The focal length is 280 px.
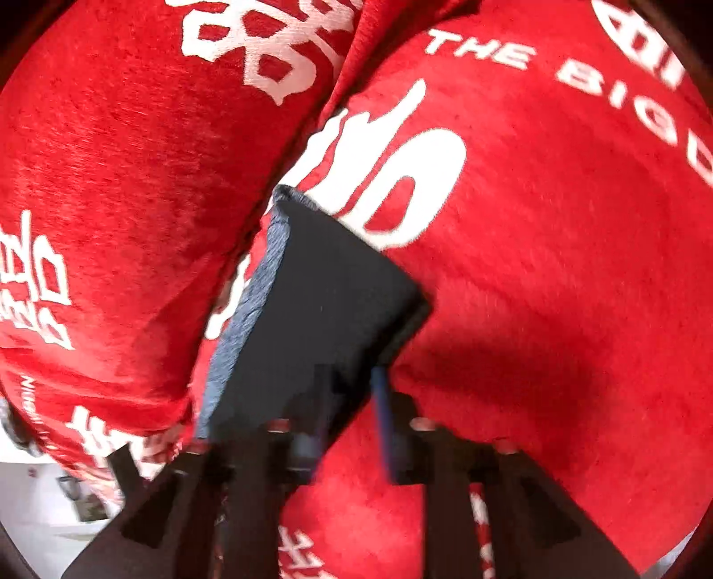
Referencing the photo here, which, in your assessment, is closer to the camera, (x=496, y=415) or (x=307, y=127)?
(x=496, y=415)

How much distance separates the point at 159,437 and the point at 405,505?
598 millimetres

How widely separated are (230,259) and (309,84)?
22.1 centimetres

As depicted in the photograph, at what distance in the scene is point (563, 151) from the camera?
0.334 feet

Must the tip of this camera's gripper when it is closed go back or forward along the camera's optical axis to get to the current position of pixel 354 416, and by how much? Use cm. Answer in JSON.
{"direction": "forward", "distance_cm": 4.7}

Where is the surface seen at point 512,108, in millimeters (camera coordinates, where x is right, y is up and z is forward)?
(101, 123, 122)

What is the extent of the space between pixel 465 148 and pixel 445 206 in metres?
0.044

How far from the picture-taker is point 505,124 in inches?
5.02

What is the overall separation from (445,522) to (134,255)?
337 millimetres

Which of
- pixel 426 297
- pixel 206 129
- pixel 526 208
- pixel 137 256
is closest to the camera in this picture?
pixel 526 208

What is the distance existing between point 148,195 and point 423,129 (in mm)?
257

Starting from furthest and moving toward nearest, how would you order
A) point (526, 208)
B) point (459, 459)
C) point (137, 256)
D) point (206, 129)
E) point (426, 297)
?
1. point (137, 256)
2. point (206, 129)
3. point (426, 297)
4. point (526, 208)
5. point (459, 459)

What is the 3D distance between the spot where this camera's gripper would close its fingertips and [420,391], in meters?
0.046

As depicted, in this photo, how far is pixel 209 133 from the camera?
0.200 meters

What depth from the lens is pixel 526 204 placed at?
121mm

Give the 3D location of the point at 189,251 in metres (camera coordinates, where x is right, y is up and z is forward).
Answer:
(-0.185, 0.057, 0.271)

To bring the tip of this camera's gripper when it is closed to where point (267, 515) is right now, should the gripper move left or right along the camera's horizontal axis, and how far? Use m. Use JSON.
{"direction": "left", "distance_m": 0.020}

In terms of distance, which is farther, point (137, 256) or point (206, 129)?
point (137, 256)

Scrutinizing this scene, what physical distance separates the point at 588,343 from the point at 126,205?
1.221ft

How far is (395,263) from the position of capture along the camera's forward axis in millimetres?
158

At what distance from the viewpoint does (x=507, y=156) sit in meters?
0.129

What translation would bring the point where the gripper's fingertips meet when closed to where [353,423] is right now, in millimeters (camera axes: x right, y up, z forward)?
(-1, -47, 48)

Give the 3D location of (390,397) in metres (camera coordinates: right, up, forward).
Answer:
(0.014, -0.036, 0.098)

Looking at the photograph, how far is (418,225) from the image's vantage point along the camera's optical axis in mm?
170

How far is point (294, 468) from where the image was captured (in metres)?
0.068

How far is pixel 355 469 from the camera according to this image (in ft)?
0.574

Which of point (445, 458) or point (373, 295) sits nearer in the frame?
point (445, 458)
